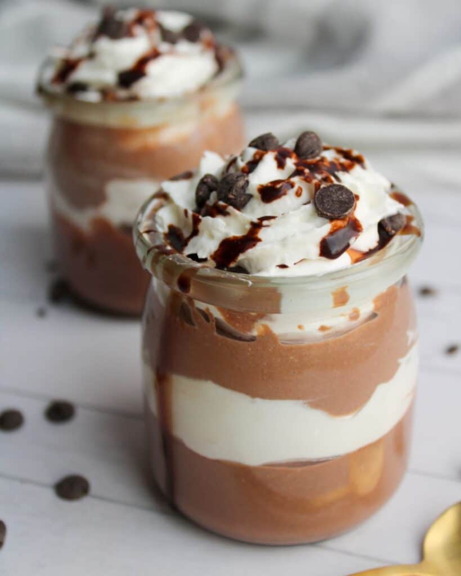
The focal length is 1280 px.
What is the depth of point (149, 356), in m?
0.331
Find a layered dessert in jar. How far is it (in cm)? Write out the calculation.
Location: (278, 339)
Edges: (275, 138), (278, 544)
Span in pixels = √((278 - 275)² + (544 - 138)²) = 406 px
Physical span ≈ 10.0 cm
Distance = focal length · physical span / span in pixels = 1280 · 10.0 / 406 = 31.5 cm
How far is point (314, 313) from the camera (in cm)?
30.4
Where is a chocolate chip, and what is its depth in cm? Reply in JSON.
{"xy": [334, 201], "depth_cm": 30.7}
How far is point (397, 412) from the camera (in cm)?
32.7
